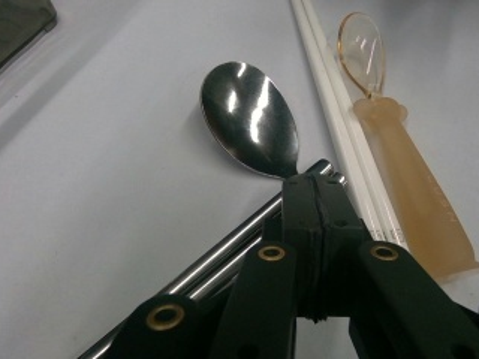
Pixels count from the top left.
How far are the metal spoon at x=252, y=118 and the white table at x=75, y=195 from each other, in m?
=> Roughly 0.07 m in a straight line.
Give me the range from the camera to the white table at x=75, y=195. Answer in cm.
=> Approximately 12 cm.
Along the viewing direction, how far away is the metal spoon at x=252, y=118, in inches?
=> I'd say 5 in.
